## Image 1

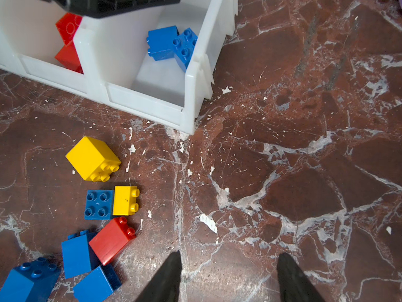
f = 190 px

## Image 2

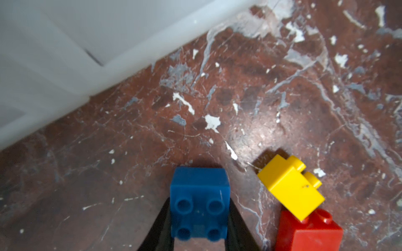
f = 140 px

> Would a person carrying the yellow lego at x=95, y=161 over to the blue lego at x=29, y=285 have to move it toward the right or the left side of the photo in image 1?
left
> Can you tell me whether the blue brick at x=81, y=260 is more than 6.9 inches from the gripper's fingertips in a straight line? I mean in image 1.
yes
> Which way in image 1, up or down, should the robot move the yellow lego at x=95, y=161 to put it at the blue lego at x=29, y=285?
down
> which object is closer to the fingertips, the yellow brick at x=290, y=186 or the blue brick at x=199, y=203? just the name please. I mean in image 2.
the blue brick
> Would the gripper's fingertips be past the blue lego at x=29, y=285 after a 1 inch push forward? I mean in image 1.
no
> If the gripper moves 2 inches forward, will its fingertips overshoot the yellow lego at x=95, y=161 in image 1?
no
